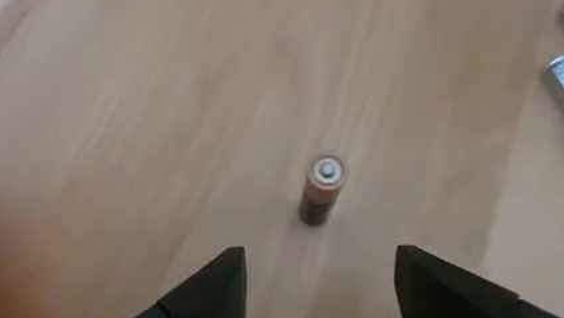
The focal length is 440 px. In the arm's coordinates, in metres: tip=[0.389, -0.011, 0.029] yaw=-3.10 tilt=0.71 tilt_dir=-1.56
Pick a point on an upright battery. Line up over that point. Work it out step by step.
Upright battery: pixel (322, 189)
Going straight down, the gripper lands at: (306, 281)
Offset right in the image ≈ 0.000 m
Offset up in the image ≈ 0.017 m
Image right, in the arm's axes = (cos(yaw), sin(yaw)) = (cos(-3.10), sin(-3.10)) = (-0.999, -0.042)
Image up, in the arm's axes = (-sin(yaw), cos(yaw)) = (0.042, -0.999)
Move = offset right × image right + offset up × image up = 0.000 × (-0.999, -0.042) + 0.017 × (0.042, -0.999) = (0.001, -0.017) m
Target = tip + move = (0.389, -0.011) + (0.001, -0.017) = (0.390, -0.028) m
Distance to move = √(0.001² + (-0.017)²) = 0.017 m
Lined up before the move (within 0.02 m)? 0.017 < 0.02, so yes
